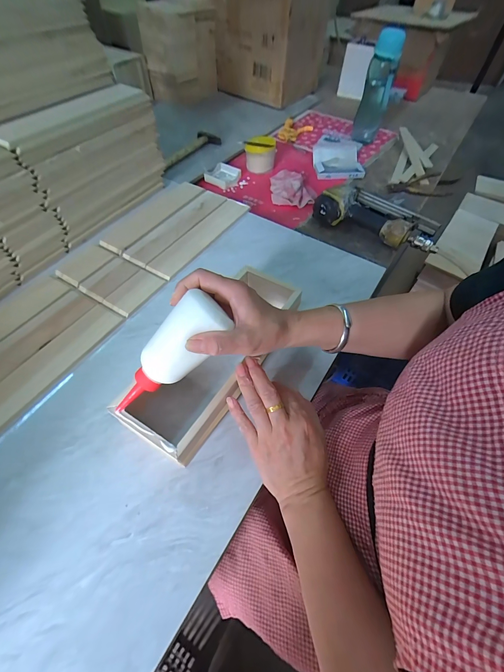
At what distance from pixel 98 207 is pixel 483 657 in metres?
0.694

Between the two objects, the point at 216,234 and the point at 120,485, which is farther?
the point at 216,234

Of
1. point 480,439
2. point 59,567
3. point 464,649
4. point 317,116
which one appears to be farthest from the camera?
point 317,116

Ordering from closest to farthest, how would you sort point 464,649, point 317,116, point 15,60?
point 464,649
point 15,60
point 317,116

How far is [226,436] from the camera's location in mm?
355

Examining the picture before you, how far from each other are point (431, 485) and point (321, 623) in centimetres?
15.9

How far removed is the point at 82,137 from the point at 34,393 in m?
0.413

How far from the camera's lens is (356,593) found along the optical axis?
241 millimetres

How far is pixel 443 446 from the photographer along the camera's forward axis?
173 mm

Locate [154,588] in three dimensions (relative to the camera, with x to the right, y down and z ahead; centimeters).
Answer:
(-9.5, 24.5, 27.5)

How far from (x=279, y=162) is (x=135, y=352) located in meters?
0.672

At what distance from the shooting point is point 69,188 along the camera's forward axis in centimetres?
48.7

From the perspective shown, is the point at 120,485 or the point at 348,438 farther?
the point at 348,438

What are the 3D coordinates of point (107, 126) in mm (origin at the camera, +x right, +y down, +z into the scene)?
(-249, -361, 487)

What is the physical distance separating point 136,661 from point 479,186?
1.195 meters

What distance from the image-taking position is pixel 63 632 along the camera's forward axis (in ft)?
0.843

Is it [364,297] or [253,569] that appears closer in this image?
[253,569]

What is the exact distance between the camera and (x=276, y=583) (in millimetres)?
338

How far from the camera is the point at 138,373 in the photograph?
0.307m

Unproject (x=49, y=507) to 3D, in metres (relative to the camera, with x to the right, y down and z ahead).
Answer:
(-0.220, 0.187, 0.308)

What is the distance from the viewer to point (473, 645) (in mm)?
118

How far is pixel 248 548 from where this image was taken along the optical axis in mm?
376

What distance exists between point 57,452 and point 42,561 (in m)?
0.106
